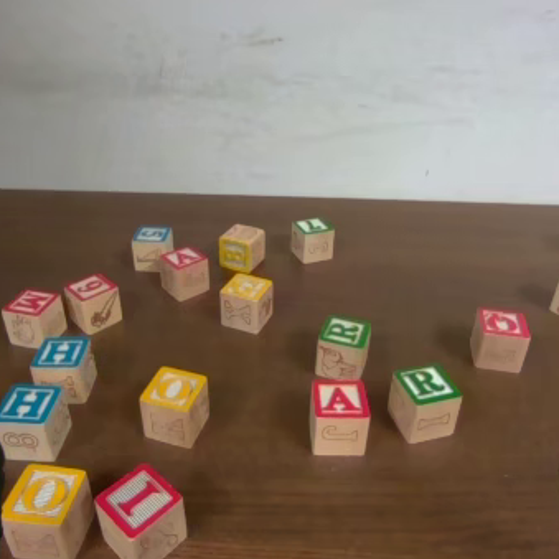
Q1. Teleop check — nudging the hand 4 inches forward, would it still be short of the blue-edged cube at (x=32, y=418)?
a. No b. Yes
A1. b

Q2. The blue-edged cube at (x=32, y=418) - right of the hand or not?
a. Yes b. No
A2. b

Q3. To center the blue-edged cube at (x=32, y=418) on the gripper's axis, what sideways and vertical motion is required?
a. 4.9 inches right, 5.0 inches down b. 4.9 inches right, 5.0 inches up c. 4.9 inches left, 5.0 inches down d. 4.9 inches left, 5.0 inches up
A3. c

